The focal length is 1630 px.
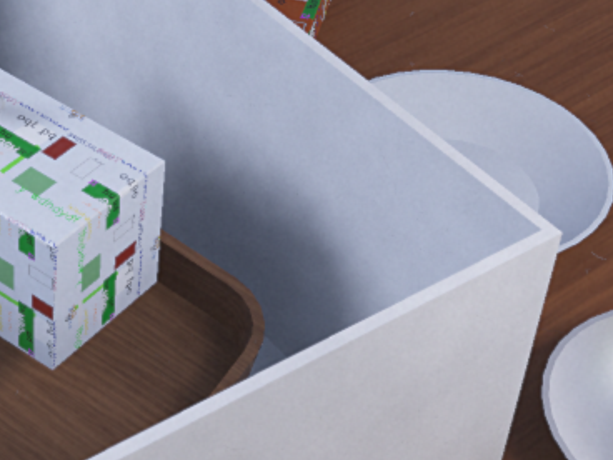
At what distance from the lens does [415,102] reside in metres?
0.885

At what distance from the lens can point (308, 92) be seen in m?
0.657

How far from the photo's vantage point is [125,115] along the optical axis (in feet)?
2.584

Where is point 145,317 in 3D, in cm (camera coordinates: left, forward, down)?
(7.0, 70.9, 3.8)

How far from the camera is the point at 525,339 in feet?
1.984

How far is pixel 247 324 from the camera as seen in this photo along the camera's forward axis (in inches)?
27.31

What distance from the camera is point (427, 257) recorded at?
0.634 meters

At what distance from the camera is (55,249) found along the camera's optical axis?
0.598 metres

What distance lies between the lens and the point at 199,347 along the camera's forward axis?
2.319 feet

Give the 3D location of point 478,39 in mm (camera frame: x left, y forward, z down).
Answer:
(-101, 964, -112)

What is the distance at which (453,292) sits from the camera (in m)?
0.549
